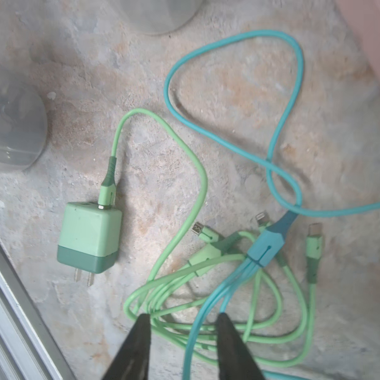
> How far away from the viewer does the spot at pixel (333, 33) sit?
It's about 15.5 cm away.
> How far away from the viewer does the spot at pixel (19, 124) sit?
It's about 16.2 cm away.
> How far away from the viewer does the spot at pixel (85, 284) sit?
It's about 18.8 cm away.
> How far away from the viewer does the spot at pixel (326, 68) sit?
It's about 15.5 cm away.
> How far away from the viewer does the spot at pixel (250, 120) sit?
It's about 16.4 cm away.
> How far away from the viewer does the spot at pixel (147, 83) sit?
It's about 17.7 cm away.
